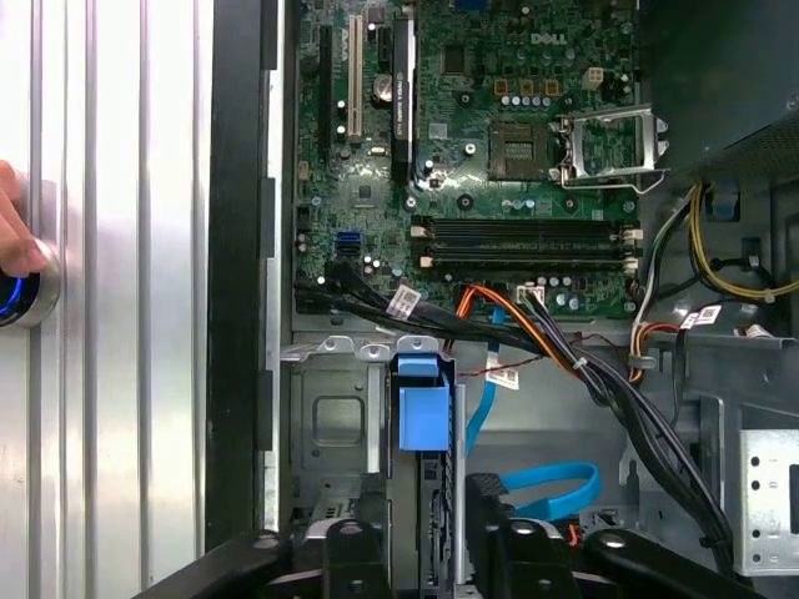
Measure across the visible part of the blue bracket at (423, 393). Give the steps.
Actual size ~ 3.9 cm
Edge pixels: (423, 355), (423, 449)
Size in the image = 449 - 355 = 94 px
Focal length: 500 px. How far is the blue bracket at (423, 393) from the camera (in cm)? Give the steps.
Depth = focal length * actual size / size in the image = 500 * 3.9 / 94 = 20.7 cm
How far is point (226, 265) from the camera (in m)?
0.189
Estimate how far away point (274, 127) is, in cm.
19.8
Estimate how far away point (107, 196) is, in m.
0.365
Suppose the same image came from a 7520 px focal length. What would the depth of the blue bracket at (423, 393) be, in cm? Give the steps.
Depth = focal length * actual size / size in the image = 7520 * 3.9 / 94 = 312.0 cm
